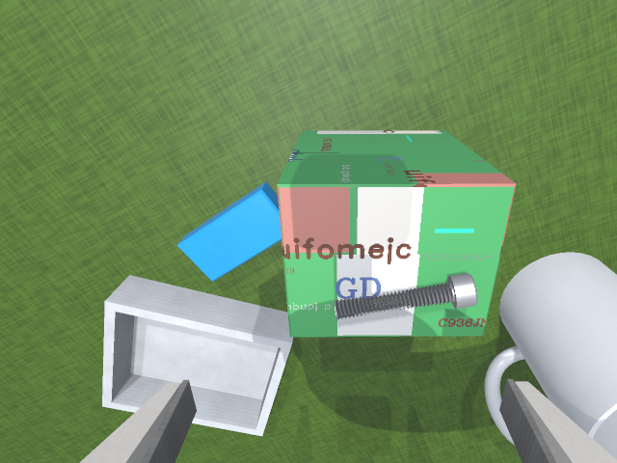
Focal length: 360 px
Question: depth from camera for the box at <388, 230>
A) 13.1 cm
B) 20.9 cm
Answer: A

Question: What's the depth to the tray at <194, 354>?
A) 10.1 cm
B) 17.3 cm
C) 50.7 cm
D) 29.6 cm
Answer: D

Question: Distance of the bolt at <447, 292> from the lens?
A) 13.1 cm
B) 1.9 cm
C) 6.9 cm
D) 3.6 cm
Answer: A

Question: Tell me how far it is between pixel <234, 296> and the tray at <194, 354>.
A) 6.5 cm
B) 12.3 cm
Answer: A

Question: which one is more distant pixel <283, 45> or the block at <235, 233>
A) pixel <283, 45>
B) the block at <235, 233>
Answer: B

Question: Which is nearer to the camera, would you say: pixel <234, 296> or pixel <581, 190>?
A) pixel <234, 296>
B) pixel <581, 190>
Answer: B

